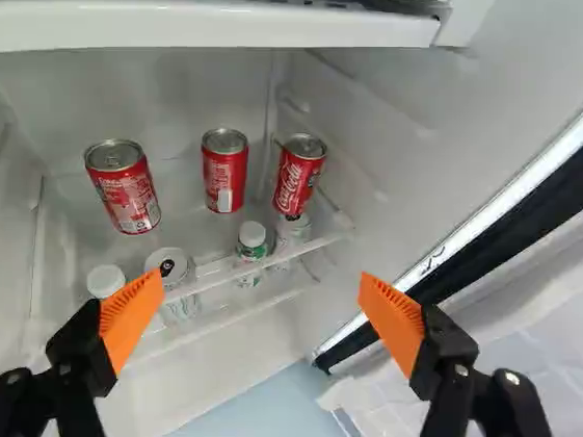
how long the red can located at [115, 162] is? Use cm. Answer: Around 11.0 centimetres, longest side.
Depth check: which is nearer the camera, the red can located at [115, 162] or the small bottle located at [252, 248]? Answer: I'd say the red can.
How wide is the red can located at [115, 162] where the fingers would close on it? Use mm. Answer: About 57 millimetres.
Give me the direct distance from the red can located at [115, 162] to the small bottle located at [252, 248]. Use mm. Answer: Around 215 millimetres, point to point.
